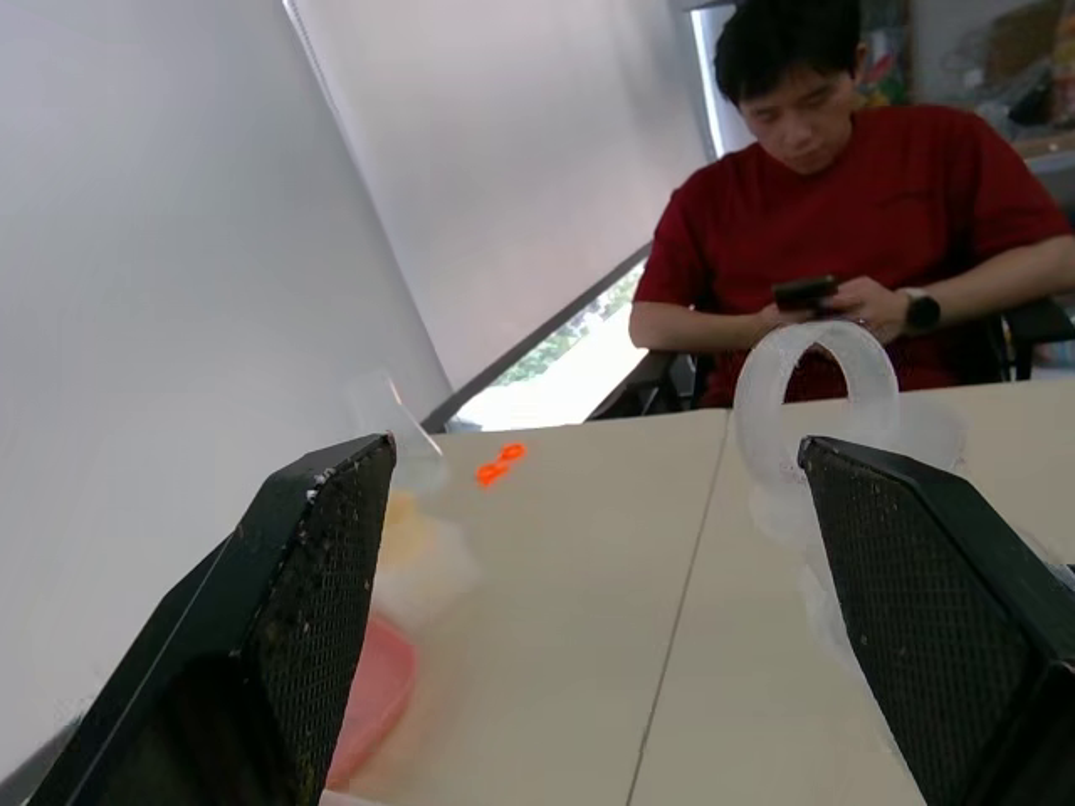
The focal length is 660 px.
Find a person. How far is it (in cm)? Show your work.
Pixel: (840, 220)
Edge pixels: (713, 360), (943, 106)
Size in pixels = sqrt((943 - 713)**2 + (360 - 106)**2) = 343 px
Real size ~ 48.3 cm
Distance from the camera = focal length * real size / size in pixels = 660 * 48.3 / 343 = 92.9 cm
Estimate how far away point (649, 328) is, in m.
1.089
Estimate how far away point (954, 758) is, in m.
0.067
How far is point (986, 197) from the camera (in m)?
0.896
